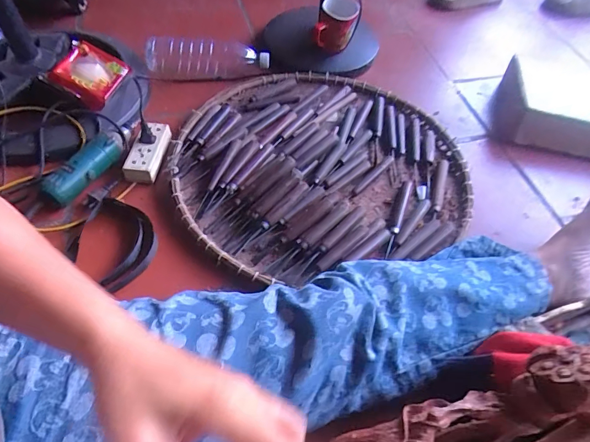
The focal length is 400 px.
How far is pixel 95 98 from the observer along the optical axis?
703 millimetres

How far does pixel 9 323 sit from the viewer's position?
27.9 cm

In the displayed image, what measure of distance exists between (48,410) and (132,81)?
0.630 metres

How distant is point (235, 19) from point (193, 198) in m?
0.623

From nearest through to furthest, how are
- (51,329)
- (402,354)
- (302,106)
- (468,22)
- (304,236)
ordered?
(51,329)
(402,354)
(304,236)
(302,106)
(468,22)

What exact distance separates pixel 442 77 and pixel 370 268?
54.6 centimetres

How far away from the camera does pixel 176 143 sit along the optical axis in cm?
72.4

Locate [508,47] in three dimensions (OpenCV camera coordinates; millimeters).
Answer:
(511, -416, 966)

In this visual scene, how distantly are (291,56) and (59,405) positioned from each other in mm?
820

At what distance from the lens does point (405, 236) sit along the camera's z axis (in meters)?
0.647

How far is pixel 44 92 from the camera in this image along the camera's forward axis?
0.699 m

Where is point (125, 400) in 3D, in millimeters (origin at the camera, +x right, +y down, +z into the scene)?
(-86, 91, 205)

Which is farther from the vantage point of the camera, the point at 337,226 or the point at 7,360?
the point at 337,226

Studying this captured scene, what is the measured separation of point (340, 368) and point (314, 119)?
0.500m

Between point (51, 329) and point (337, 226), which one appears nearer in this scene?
point (51, 329)

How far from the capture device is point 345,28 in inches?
31.52

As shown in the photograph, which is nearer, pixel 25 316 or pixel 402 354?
pixel 25 316

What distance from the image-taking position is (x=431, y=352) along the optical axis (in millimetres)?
493

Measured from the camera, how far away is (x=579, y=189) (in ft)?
2.356

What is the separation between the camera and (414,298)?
49.4 cm

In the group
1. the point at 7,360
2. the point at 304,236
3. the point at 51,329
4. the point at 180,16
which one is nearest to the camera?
the point at 51,329

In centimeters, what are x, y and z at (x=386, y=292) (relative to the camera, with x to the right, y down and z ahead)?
(11.2, 8.8, 49.6)

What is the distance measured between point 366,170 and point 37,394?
22.69 inches
